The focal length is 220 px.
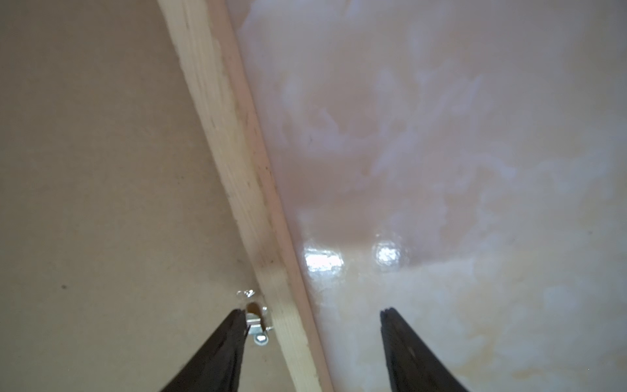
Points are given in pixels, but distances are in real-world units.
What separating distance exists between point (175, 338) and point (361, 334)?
0.363ft

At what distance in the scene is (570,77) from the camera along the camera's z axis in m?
0.084

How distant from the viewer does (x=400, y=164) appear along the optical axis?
0.096 m

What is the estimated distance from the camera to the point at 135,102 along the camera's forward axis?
9.3 centimetres

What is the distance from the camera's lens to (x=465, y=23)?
0.080 meters

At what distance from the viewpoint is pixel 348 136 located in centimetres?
9.4

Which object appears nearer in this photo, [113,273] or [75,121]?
[75,121]

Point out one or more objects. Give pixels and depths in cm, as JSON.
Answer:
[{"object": "small metal clip", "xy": [258, 331], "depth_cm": 12.5}]

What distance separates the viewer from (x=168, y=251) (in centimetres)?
11.4

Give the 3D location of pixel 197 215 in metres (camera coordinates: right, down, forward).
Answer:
(-0.056, 0.008, 0.107)

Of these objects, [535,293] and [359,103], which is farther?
[535,293]

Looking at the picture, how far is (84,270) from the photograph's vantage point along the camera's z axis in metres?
0.119

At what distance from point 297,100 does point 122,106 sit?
0.075 metres

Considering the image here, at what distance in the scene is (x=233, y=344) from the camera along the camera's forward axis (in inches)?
3.17

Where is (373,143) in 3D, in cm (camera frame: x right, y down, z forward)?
(2.7, -2.2, 9.4)

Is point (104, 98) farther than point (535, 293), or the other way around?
point (535, 293)

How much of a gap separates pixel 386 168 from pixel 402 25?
0.050m

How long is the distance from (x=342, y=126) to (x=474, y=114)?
5.4 centimetres
